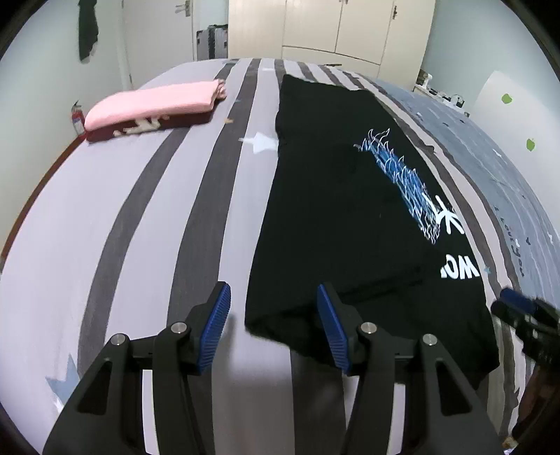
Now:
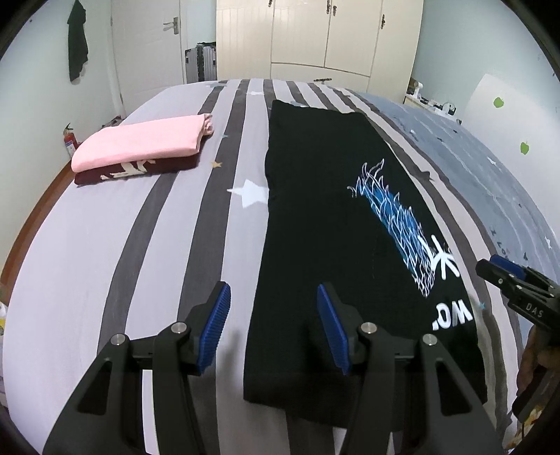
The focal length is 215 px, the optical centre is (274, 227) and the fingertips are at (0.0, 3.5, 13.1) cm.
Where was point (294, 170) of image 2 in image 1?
[303, 127]
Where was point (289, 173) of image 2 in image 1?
[298, 129]
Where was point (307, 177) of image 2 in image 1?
[315, 133]
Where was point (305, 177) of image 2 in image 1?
[314, 133]
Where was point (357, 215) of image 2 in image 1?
[363, 167]
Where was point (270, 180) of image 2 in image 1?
[280, 134]
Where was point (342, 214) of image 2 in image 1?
[349, 162]
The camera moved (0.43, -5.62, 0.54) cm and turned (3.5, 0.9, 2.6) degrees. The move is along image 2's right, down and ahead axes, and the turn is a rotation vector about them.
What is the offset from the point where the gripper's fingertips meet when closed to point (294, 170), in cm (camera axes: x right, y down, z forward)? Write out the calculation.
Match in image 1: (303, 127)
Lens distortion: too large to triangulate
Estimated depth ≈ 32.4 cm
Right of the camera ≈ 3.1 cm
Down from the camera ≈ -8.9 cm
From the fingertips = (right, down, depth) − fingertips = (3.1, -8.9, 32.4) − (0.0, 3.5, 13.1) = (3.1, -12.4, 19.3) cm
Between the fingers? no
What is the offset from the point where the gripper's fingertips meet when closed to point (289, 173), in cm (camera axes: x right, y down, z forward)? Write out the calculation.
Match in image 1: (298, 129)
Lens distortion: too large to triangulate
Estimated depth ≈ 31.5 cm
Right of the camera ≈ 2.2 cm
Down from the camera ≈ -8.1 cm
From the fingertips = (right, down, depth) − fingertips = (2.2, -8.1, 31.5) − (0.0, 3.5, 13.1) = (2.2, -11.6, 18.4) cm
Between the fingers? no
